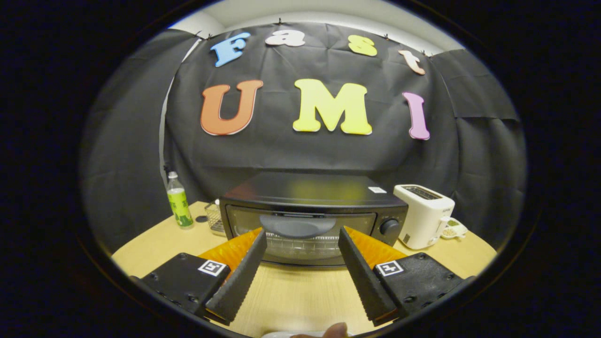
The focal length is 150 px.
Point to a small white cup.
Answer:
(452, 230)

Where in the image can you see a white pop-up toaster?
(422,213)

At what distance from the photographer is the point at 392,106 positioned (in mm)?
604

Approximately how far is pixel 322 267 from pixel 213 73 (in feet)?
3.470

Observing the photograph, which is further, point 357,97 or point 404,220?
point 357,97

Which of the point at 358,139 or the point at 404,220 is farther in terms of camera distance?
the point at 358,139

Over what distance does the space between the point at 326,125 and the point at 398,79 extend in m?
0.611

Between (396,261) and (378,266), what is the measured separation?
13 millimetres

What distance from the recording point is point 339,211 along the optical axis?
8.65 inches

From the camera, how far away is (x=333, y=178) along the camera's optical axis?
380 mm

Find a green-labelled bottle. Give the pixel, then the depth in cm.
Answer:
(179,202), 32.9 cm

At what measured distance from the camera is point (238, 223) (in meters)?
0.234

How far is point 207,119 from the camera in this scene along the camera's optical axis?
56.4 cm

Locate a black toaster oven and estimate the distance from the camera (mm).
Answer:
[310, 206], 220 mm

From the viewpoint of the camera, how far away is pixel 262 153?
1.935 ft

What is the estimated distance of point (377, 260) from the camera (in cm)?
8.0

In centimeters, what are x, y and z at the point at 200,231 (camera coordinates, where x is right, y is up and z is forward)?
(-32.5, -20.0, 36.7)

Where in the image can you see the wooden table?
[290,291]

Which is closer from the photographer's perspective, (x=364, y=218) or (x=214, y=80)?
(x=364, y=218)

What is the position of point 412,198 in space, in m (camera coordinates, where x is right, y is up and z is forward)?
(0.284, -0.069, 0.327)

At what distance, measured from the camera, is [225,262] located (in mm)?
76

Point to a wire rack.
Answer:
[215,218]

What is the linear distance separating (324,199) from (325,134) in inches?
17.10
